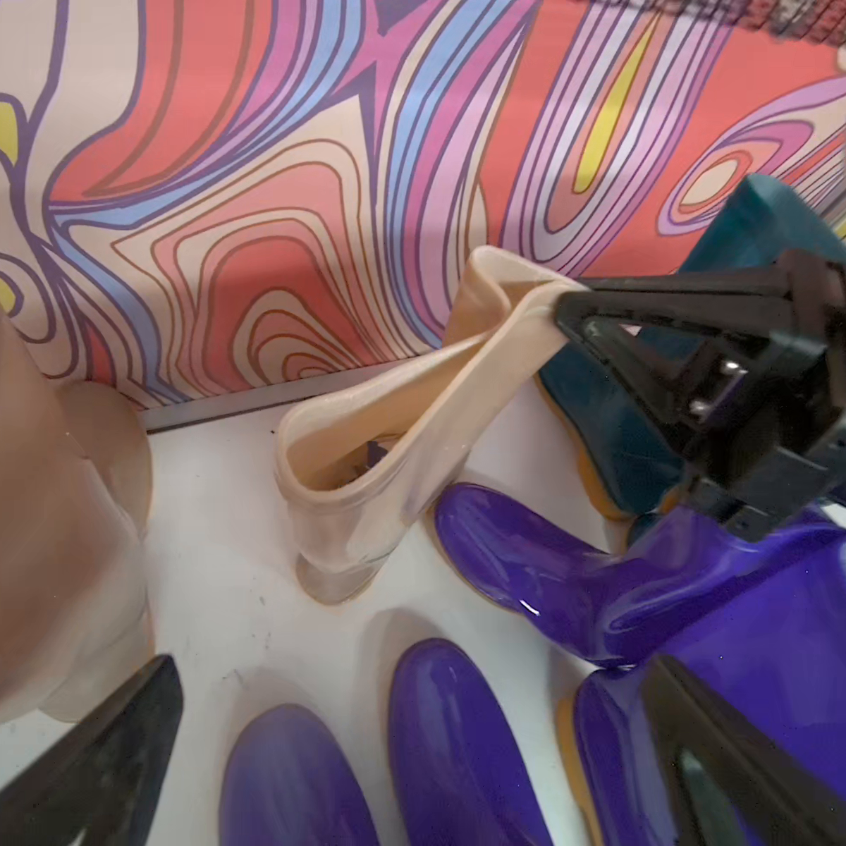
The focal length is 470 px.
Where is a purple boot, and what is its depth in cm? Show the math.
Location: (292, 800)
Opposite edges: (224, 775), (354, 775)
Size in the image = 354 - 224 = 130 px
True size ~ 7.9 cm
Distance from the camera = focal length * true size / size in the image = 470 * 7.9 / 130 = 28.6 cm
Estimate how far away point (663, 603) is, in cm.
27.6
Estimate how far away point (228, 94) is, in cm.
28.3
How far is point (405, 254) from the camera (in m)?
0.44
